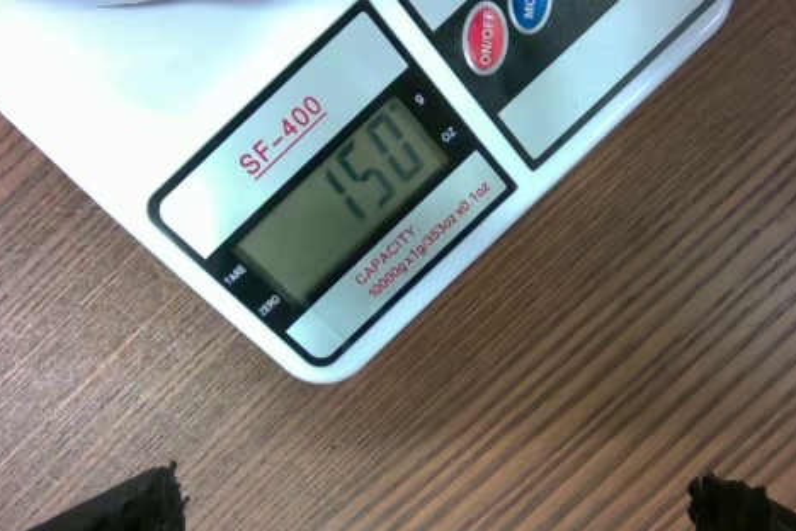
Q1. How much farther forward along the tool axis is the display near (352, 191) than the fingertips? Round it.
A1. 2 in

